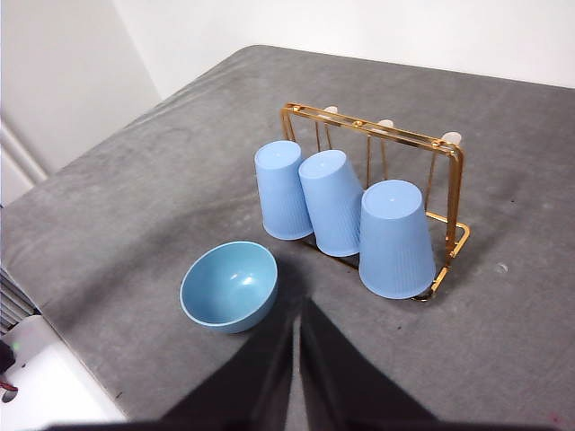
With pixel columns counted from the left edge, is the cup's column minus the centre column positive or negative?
positive
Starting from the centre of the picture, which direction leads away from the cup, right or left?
left
